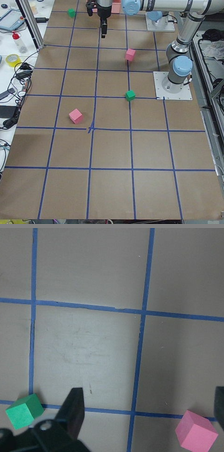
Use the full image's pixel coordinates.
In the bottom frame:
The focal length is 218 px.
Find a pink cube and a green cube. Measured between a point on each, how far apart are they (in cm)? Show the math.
Pink cube: pixel (196, 432), depth ≈ 46.1 cm
Green cube: pixel (24, 411), depth ≈ 45.1 cm
Offset in the image plane ≈ 36.2 cm
Depth offset = 46.1 - 45.1 = 1.0 cm
Distance = sqrt(offset in the image plane^2 + depth offset^2) = sqrt(36.2^2 + 1.0^2) = 36.2 cm
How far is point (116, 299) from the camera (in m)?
0.466
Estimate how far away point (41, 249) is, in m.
0.445
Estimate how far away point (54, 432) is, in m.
0.095
